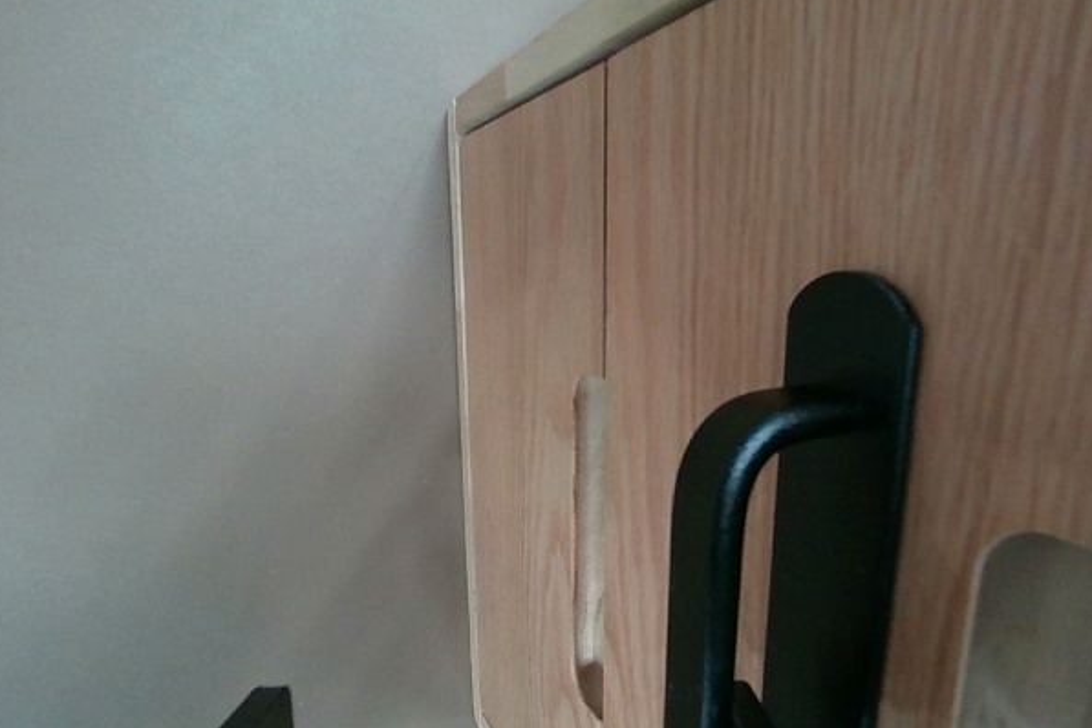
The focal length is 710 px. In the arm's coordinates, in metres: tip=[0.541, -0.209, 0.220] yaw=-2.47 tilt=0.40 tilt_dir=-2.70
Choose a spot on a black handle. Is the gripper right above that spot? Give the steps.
Black handle: pixel (717, 610)
Where the gripper would land: (357, 441)
Error right in the image ≈ 0.025 m
Error up in the image ≈ 0.031 m, ignoring height (the point only appears below the landing spot because of the viewpoint)
Image right, in the arm's axes = (cos(yaw), sin(yaw)) = (cos(-2.47), sin(-2.47)) = (-0.783, -0.622)
Image up, in the arm's axes = (-sin(yaw), cos(yaw)) = (0.622, -0.783)
Move = error right * image right + error up * image up = 0.025 * (-0.783, -0.622) + 0.031 * (0.622, -0.783) = (0.000, -0.040) m
Target = tip + move = (0.541, -0.209) + (0.000, -0.040) = (0.541, -0.249) m
Length of the move = sqrt(0.000^2 + (-0.040)^2) = 0.040 m
Lined up (within 0.02 m)? 0.040 >= 0.02, so no
